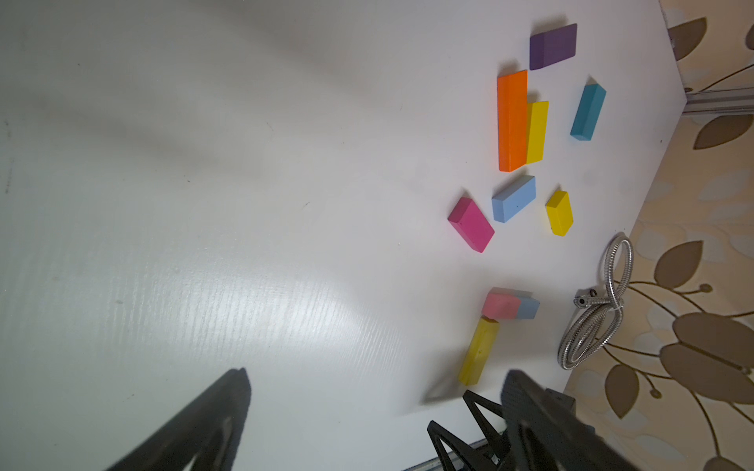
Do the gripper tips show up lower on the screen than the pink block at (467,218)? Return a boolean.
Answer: True
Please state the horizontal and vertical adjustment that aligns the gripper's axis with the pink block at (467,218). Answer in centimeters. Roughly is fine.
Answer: 9 to the right / 2 down
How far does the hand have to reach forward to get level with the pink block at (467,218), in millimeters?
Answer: 186
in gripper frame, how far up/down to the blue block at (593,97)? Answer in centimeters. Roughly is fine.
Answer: 8 up
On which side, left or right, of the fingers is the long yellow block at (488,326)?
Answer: right
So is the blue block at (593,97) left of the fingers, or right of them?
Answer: right
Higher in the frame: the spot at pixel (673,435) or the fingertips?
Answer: The fingertips
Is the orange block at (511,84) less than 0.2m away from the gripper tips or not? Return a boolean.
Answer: False
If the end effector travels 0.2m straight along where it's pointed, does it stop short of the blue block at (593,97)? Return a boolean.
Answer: True
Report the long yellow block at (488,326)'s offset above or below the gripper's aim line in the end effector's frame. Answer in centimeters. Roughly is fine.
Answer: 17 down
